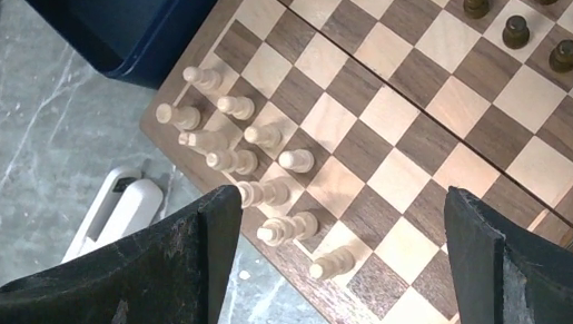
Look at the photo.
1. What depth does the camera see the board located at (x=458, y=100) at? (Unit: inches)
In this image, the depth of the board located at (x=458, y=100) is roughly 11 inches.
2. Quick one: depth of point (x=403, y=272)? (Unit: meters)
Point (x=403, y=272) appears at a camera distance of 0.29 meters.
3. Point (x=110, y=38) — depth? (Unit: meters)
Seen from the camera, point (x=110, y=38) lies at a depth of 0.44 meters.
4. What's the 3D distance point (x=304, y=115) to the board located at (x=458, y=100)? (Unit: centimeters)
Taking depth into account, point (x=304, y=115) and the board located at (x=458, y=100) are 10 centimeters apart.
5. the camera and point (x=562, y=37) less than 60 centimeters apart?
yes
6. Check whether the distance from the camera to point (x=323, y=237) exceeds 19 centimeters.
yes
